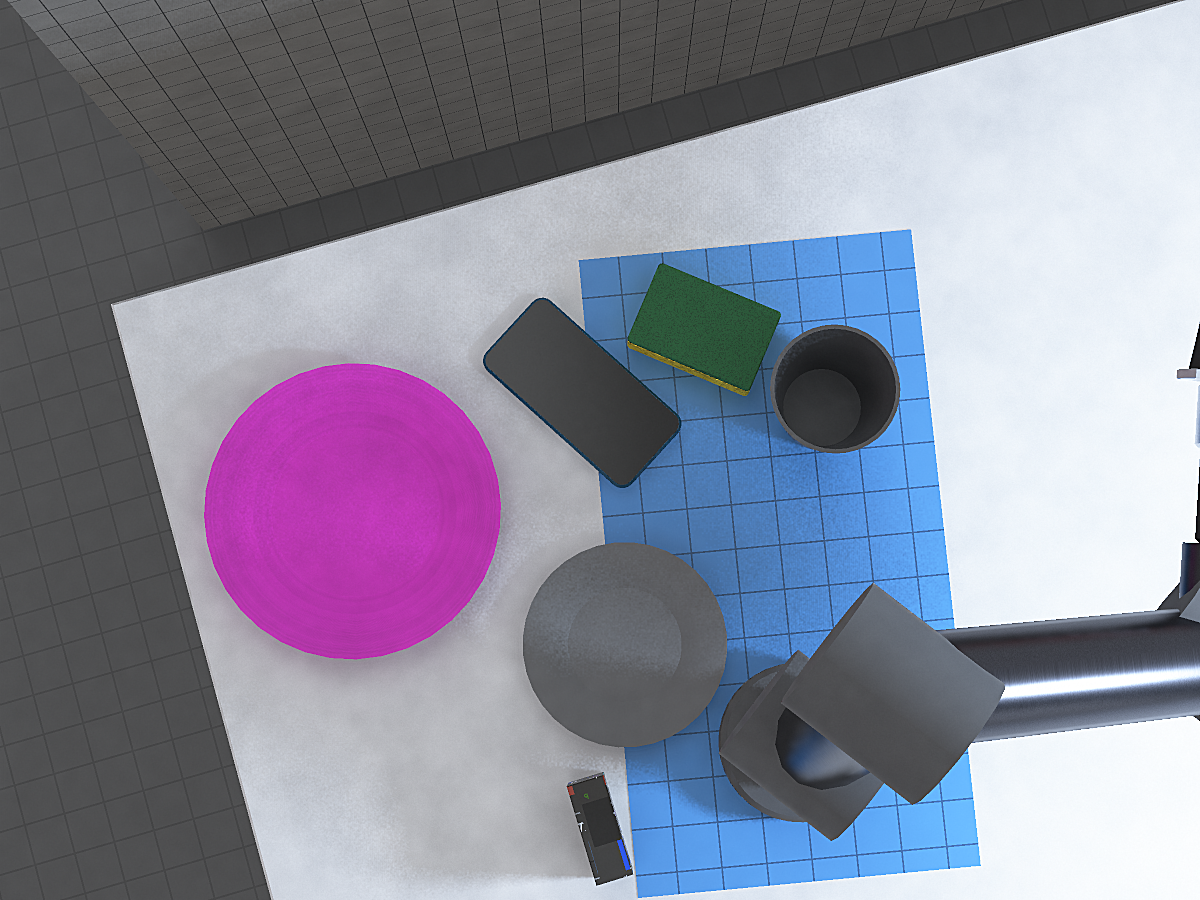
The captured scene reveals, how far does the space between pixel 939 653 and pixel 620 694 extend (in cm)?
44.0

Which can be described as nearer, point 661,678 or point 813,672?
point 813,672

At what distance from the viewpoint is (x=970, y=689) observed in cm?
129.5

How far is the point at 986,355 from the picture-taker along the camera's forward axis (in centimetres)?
173.3

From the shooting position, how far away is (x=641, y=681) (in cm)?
170.3

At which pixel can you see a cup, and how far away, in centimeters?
[835,389], 172.6 centimeters

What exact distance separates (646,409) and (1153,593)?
1.300ft

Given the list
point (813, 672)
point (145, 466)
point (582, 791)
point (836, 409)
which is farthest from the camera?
point (145, 466)

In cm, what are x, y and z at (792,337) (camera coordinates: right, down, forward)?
(14.3, -8.4, 173.5)

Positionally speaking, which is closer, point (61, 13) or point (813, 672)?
point (813, 672)

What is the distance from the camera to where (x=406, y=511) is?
171.8 centimetres

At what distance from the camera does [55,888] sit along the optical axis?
2.49m

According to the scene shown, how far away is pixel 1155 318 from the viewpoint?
1736 millimetres

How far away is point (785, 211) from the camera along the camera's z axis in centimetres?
174.6

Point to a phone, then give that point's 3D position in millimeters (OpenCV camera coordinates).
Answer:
[582,392], at (-13, -42, 1723)

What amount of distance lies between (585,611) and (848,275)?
31.8cm

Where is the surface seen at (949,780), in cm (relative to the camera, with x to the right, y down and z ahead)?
(25.5, 24.1, 169.9)

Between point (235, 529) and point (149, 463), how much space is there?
0.87 m

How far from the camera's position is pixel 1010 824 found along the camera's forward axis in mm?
1695
